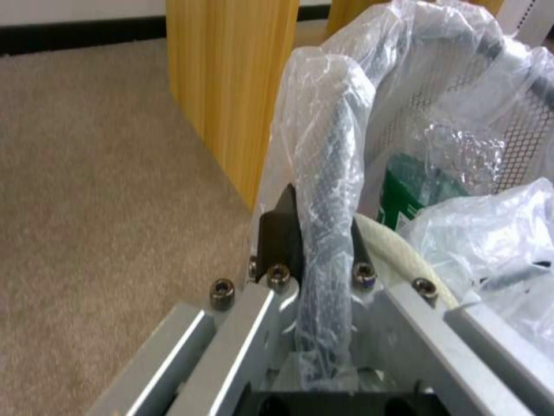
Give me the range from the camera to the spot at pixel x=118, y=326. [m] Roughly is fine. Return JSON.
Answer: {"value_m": 0.38}
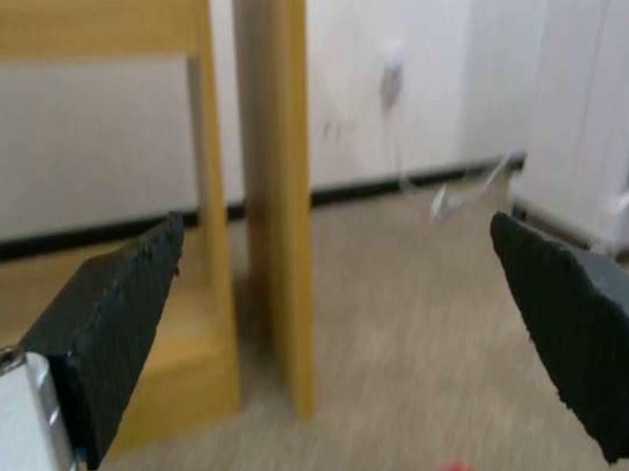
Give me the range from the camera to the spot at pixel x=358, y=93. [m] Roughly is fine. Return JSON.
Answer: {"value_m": 1.20}
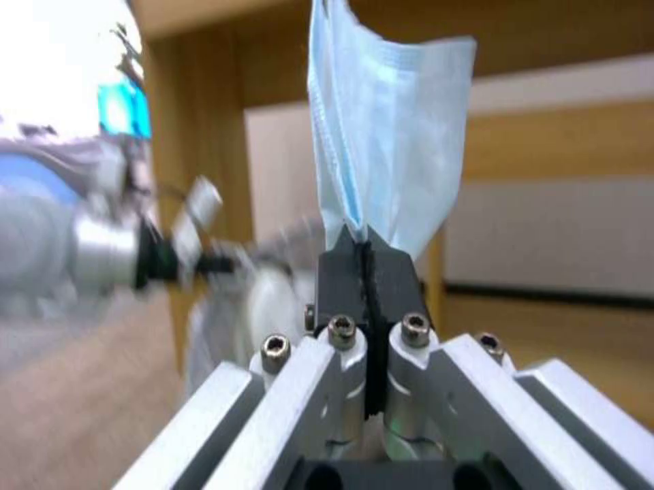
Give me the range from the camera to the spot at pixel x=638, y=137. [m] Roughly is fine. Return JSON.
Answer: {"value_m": 0.51}
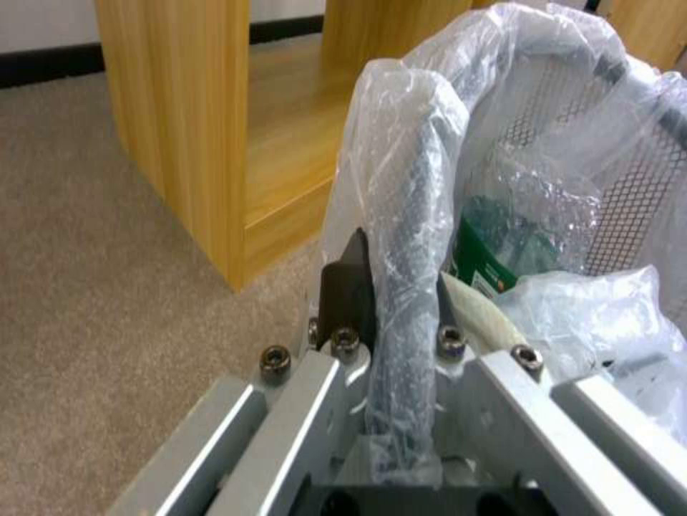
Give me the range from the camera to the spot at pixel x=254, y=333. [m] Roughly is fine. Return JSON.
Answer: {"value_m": 0.51}
